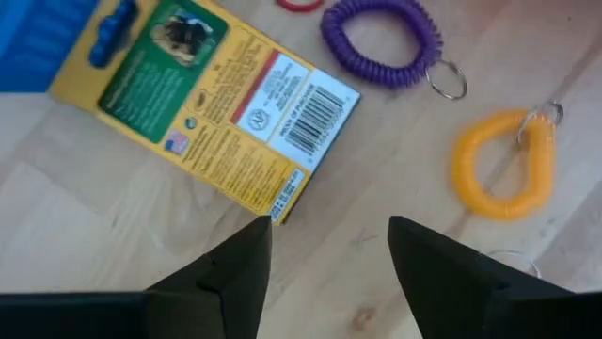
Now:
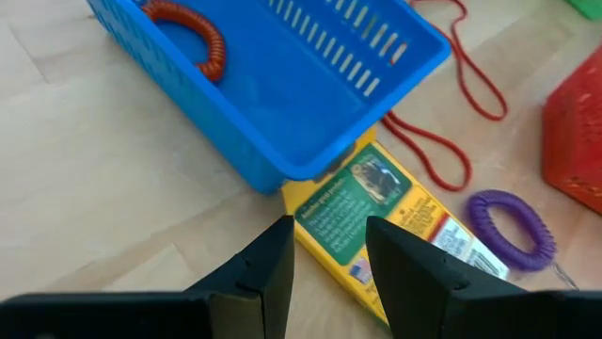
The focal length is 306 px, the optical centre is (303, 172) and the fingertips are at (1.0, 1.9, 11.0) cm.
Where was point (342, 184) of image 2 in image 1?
[143, 57]
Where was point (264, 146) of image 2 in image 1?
out of view
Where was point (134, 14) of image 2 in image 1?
out of view
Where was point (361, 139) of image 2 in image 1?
out of view
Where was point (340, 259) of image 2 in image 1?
[153, 138]
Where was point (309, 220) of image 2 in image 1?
[116, 109]
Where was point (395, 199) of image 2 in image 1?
[207, 53]
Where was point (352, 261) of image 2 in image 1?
[165, 136]
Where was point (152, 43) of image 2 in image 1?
out of view
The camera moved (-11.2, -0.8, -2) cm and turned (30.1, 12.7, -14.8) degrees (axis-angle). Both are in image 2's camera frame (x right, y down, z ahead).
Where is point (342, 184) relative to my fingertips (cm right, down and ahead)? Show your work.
Same point in image 1: (143, 57)
Lens distortion: small
Without the rotation = (143, 57) rotated by (-30.1, -12.7, 14.8) degrees = (82, 170)
Disparity in x = 82 - 342 = -260 px
Pixels from centre = 82 - 303 = -221 px
Depth = (focal length · move right - pixels from centre · move ahead) / disparity = (306 · (-11.2) - (-221) · (-2)) / (-260) = (-3427.2 - 442) / (-260) = -3869.2 / (-260) = 14.9 cm
Right of the camera = (x - centre x) · depth / focal length = (342 - 303) · 14.9 / 306 = 1.9 cm
Down from the camera = (y - centre y) · depth / focal length = (184 - 172) · 14.9 / 306 = 0.6 cm
From the fingertips = (right, down, depth) - fingertips = (1.9, 0.6, 14.9) - (1.0, 1.9, 11.0) = (0.9, -1.3, 3.9) cm
Would closing now pinch that exact spot? no
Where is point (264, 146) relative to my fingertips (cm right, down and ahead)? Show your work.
Same point in image 1: out of view, so can't triangulate
Depth ≈ 9.3 cm
Right of the camera = (x - centre x) · depth / focal length = (264 - 303) · 9.3 / 306 = -1.2 cm
Down from the camera = (y - centre y) · depth / focal length = (146 - 172) · 9.3 / 306 = -0.8 cm
From the fingertips = (right, down, depth) - fingertips = (-1.2, -0.8, 9.3) - (1.0, 1.9, 11.0) = (-2.2, -2.7, -1.7) cm
Would closing now pinch that exact spot? no
